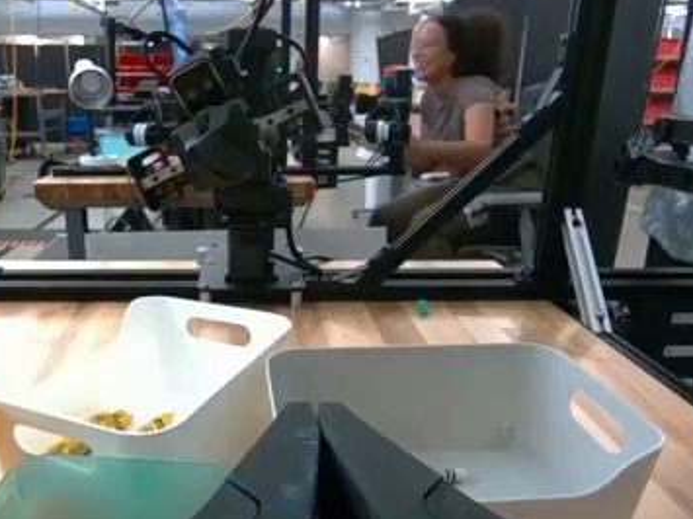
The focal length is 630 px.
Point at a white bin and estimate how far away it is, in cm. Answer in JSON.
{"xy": [471, 400], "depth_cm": 43.5}
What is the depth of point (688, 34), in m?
2.417
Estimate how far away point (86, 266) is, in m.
0.855
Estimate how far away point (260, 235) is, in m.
0.746
